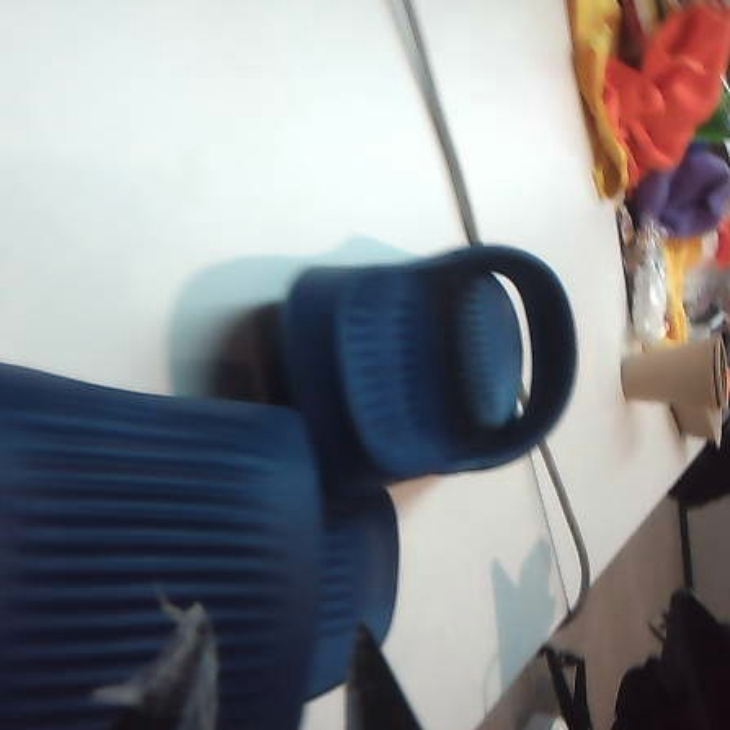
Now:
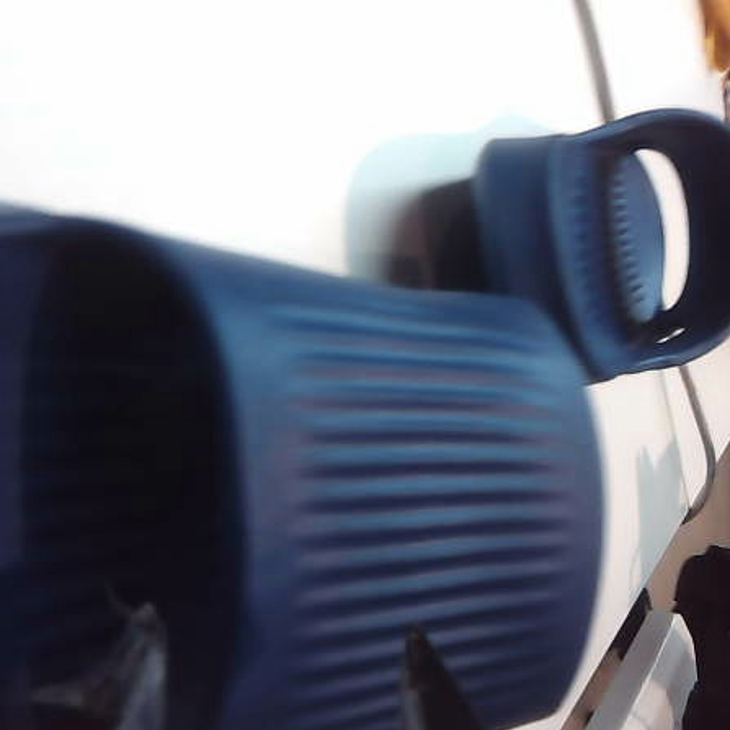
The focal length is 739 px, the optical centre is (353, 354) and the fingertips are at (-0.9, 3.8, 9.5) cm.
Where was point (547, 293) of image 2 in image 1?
[331, 405]
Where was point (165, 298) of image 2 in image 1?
out of view
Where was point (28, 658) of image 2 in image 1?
out of view
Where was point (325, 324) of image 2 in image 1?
[49, 427]
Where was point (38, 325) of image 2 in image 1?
out of view
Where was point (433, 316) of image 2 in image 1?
[170, 421]
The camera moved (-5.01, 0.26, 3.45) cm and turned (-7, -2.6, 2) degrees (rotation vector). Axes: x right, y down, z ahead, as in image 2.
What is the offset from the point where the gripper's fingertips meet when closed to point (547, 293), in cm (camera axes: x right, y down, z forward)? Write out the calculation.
Same point in image 1: (331, 405)
Lens distortion: small
Corrected for the turn = (331, 405) rotated by (7, 2.6, -2) degrees = (365, 315)
Disparity in x = 365 - 547 = -182 px
Pixels from centre = 365 - 353 = 12 px
Depth = (focal length × move right - pixels from centre × move ahead) / disparity = (739 × (-5.01) - 12 × 3.45) / (-182) = (-3702.39 - 41.4) / (-182) = -3743.79 / (-182) = 20.6 cm
Right of the camera = (x - centre x) × depth / focal length = (547 - 353) × 20.6 / 739 = 5.4 cm
Down from the camera = (y - centre y) × depth / focal length = (293 - 354) × 20.6 / 739 = -1.7 cm
From the fingertips = (right, down, depth) - fingertips = (5.4, -1.7, 20.6) - (-0.9, 3.8, 9.5) = (6.3, -5.5, 11.1) cm
Would the fingertips close on that exact spot? no
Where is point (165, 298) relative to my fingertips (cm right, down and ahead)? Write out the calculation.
Same point in image 1: out of view, so can't triangulate
Depth by eye ≈ 11.7 cm
Right of the camera = (x - centre x) × depth / focal length = (165 - 353) × 11.7 / 739 = -3.0 cm
Down from the camera = (y - centre y) × depth / focal length = (298 - 354) × 11.7 / 739 = -0.9 cm
From the fingertips = (right, down, depth) - fingertips = (-3.0, -0.9, 11.7) - (-0.9, 3.8, 9.5) = (-2.1, -4.7, 2.2) cm
Would the fingertips close on that exact spot? no
